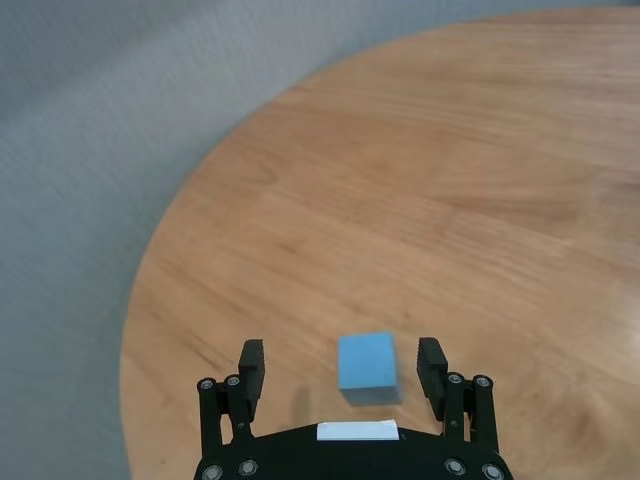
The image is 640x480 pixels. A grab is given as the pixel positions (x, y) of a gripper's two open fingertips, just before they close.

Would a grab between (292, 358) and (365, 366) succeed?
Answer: No

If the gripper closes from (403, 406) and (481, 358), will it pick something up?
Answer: No

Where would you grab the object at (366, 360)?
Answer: [[329, 379], [419, 370]]

